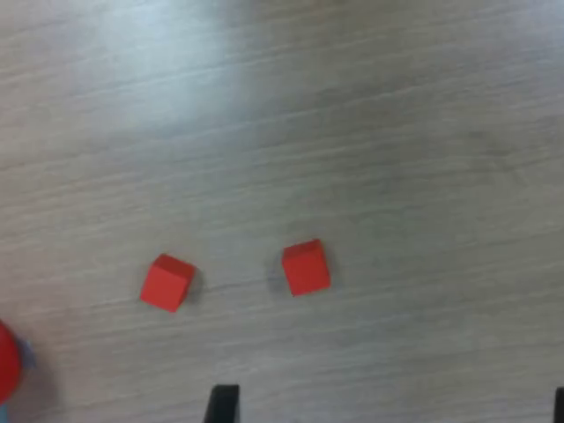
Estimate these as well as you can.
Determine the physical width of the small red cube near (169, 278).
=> Looks like 1.1 in.
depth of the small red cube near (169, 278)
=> Looks like 13.6 in.
